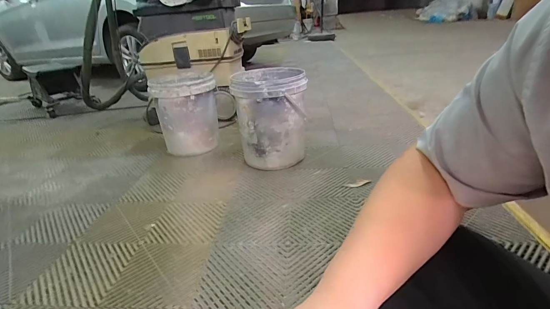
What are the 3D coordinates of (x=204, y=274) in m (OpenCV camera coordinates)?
(-0.165, 0.282, 0.703)

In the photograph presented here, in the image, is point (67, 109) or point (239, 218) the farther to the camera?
point (67, 109)

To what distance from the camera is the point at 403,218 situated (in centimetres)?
30.6

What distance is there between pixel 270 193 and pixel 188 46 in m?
0.89

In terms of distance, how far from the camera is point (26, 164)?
1.33 m

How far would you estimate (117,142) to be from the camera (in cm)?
155.9

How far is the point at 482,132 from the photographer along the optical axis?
27.7cm

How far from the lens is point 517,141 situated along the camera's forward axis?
250 mm

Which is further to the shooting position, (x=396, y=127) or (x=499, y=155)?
(x=396, y=127)

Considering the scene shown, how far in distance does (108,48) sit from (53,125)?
90.0 cm

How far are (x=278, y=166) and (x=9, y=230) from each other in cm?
85.8

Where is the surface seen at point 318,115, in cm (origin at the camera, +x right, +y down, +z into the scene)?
(24.8, -22.5, 170.5)

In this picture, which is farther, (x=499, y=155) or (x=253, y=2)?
(x=253, y=2)

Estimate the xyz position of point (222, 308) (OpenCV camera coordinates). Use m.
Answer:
(-0.108, 0.319, 0.619)

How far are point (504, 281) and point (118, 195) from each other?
1.09 metres

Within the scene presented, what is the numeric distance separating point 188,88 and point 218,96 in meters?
0.39

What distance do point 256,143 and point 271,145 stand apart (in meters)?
0.06

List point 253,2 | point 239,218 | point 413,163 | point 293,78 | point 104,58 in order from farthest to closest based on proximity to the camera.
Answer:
point 104,58
point 253,2
point 293,78
point 239,218
point 413,163

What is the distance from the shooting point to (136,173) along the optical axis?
117.4cm

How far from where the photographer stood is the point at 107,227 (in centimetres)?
86.2

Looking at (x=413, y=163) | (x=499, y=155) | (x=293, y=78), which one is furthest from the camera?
(x=293, y=78)

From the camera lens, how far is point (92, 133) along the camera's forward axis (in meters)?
1.68

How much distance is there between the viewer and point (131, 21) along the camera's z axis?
75.05 inches
